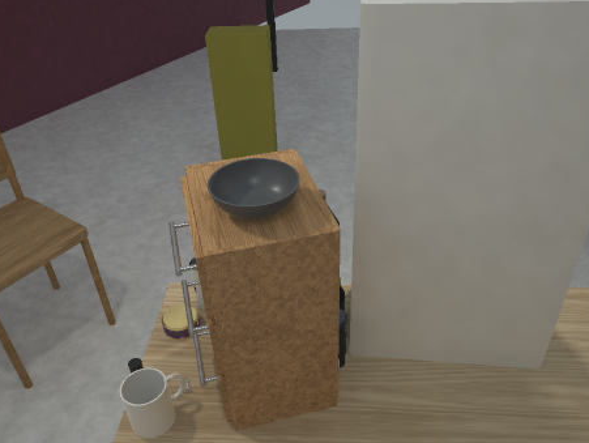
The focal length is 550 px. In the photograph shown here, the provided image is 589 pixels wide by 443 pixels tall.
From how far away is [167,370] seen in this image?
1.171 metres

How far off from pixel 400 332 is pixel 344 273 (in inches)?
50.21

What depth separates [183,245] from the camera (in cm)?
261.8

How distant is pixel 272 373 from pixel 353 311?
229 mm

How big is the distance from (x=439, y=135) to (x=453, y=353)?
50.3cm

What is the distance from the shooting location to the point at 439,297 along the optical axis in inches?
41.74

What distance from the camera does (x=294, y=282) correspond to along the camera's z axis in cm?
86.9

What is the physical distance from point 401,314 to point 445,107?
17.25 inches

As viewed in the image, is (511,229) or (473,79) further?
(511,229)

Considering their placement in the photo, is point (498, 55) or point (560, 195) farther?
point (560, 195)

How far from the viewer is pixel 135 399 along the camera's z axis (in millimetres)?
1071

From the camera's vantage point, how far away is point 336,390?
105.2cm

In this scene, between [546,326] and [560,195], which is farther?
[546,326]

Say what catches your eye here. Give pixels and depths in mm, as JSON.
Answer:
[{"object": "can", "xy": [178, 322], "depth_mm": 1239}, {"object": "bowl", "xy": [254, 187], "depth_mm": 927}, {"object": "mug", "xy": [144, 391], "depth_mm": 1080}]

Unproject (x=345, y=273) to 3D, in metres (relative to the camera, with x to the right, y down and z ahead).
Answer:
(0.221, 0.229, 2.404)

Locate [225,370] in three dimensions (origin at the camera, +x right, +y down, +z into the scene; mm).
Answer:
(-119, 257, 941)

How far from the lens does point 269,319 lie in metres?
0.900

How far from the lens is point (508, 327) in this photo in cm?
108.2
